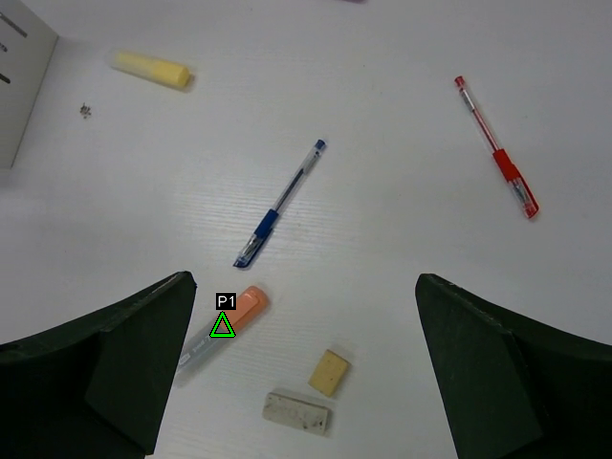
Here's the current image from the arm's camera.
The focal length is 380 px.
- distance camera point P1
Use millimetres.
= 335
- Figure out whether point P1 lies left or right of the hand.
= left
